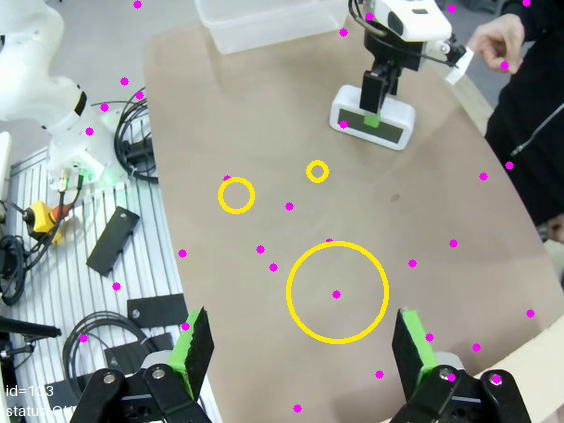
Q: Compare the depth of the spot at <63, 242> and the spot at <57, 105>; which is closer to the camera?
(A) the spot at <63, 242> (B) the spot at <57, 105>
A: (B) the spot at <57, 105>
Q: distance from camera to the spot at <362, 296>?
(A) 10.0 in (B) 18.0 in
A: (B) 18.0 in
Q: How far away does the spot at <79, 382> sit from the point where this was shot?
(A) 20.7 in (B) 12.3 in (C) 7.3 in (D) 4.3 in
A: (A) 20.7 in
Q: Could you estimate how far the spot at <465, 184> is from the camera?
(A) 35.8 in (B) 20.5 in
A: (B) 20.5 in
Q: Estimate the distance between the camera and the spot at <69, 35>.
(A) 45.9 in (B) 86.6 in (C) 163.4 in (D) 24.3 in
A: (B) 86.6 in
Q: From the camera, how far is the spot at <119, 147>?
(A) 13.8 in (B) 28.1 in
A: (B) 28.1 in
